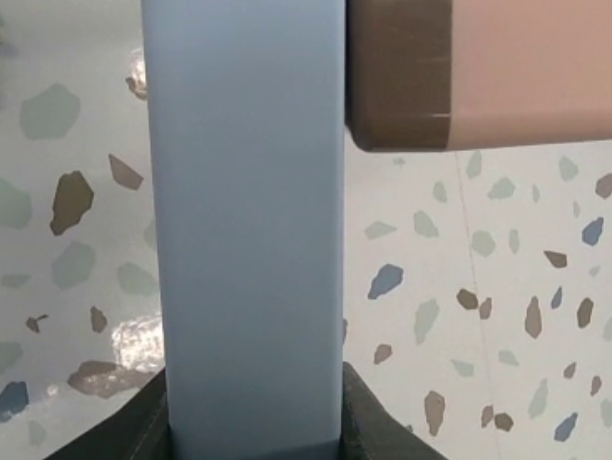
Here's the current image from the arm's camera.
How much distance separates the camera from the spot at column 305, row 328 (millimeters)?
About 93mm.
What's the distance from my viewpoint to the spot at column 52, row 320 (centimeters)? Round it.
It's roughly 20cm from the lens.
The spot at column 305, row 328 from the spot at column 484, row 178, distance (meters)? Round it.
About 0.22m, straight-line.
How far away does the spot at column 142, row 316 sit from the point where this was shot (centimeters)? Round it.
Around 22cm.
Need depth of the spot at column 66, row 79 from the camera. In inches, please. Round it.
Around 8in.
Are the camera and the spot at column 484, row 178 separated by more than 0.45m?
no
